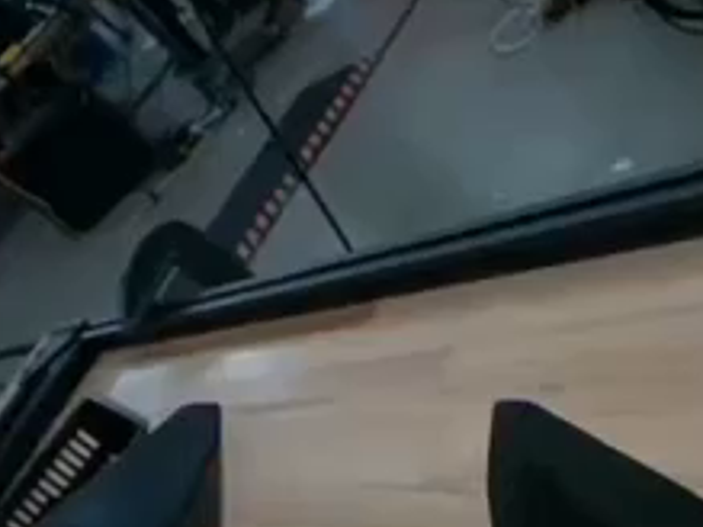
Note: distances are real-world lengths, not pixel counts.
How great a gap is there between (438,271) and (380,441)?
0.090 meters

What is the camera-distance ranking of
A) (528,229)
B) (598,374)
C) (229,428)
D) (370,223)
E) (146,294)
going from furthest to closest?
1. (370,223)
2. (146,294)
3. (229,428)
4. (528,229)
5. (598,374)

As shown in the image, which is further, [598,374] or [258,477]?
[258,477]

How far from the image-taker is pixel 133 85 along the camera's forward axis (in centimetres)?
428.9

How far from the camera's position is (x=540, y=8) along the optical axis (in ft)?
8.691

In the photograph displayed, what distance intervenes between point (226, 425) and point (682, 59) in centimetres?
167.1

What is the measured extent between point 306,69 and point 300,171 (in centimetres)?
97.3

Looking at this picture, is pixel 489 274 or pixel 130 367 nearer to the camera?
pixel 489 274

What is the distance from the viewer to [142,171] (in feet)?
13.921

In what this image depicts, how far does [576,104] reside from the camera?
2189mm

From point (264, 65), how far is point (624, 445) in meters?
3.834

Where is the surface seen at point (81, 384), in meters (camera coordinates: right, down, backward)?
(-0.209, 0.093, -0.791)

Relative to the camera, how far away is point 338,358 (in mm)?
530

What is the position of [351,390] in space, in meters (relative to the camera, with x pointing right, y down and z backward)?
(-0.001, 0.060, -0.499)

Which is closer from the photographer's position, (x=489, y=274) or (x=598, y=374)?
(x=598, y=374)

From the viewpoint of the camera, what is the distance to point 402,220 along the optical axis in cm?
238.5

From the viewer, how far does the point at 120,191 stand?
4.211 meters

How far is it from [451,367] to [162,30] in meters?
3.984

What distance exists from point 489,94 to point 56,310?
5.252 feet

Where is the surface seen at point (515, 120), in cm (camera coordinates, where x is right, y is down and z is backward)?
(35.5, -31.6, -234.9)

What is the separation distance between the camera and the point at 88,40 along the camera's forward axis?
4.180m

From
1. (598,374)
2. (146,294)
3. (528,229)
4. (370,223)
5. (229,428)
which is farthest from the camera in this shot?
(370,223)

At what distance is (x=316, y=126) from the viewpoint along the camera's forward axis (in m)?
3.221
